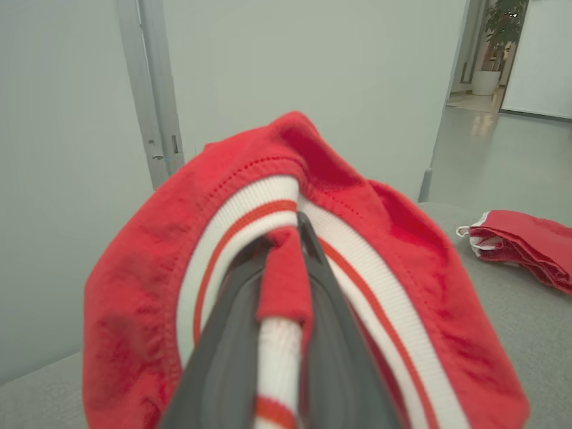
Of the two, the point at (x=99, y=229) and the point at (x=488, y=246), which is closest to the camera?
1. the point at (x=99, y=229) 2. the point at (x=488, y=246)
2
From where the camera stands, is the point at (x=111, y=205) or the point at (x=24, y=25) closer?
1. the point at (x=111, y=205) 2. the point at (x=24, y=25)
2
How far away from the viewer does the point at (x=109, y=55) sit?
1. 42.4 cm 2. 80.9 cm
1
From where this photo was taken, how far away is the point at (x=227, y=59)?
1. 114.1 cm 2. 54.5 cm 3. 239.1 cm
2
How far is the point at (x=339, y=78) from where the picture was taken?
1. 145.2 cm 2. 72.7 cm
2
